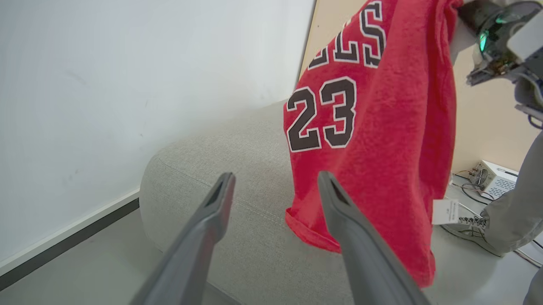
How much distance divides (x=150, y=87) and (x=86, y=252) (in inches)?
18.32

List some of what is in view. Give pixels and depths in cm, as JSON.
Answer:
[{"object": "hanging clothing", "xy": [373, 148], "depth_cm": 17.1}]

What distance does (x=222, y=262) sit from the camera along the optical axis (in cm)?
37.1

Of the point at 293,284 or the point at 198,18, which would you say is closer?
the point at 293,284

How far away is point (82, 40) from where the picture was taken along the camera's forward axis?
403 mm

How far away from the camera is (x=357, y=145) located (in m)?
0.177

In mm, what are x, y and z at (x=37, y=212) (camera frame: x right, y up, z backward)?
(-498, -141, -429)

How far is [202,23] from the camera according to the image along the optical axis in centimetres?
64.9

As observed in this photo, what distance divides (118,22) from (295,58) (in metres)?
1.111

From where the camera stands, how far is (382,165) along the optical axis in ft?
0.554

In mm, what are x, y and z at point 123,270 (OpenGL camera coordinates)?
(-356, -304, -501)

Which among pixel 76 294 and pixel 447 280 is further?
pixel 447 280

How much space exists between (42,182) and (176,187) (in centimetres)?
30.7

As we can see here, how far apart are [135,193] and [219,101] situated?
0.451 metres

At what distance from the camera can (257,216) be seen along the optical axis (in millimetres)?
335

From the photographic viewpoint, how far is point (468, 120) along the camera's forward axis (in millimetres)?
1054

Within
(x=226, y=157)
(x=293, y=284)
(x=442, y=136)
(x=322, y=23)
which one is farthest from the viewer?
(x=322, y=23)

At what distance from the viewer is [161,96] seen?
0.615m
